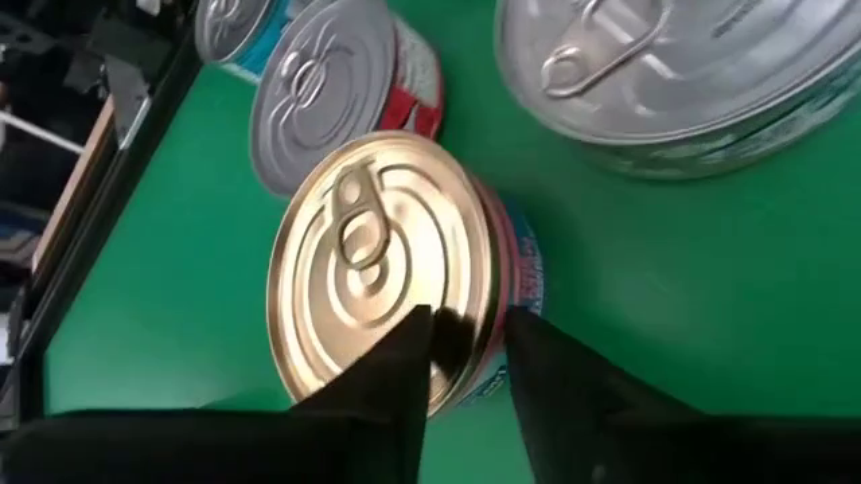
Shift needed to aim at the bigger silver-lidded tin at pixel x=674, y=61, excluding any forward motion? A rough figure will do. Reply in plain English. Move the gripper 0.04 m to the right and 0.06 m up.
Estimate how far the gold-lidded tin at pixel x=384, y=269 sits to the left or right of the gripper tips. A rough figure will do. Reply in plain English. 0.02 m to the left to line up with the gold-lidded tin at pixel x=384, y=269.
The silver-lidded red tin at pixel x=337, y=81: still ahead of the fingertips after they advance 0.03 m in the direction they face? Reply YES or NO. YES
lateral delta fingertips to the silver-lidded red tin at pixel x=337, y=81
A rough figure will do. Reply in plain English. That's 0.05 m to the left.
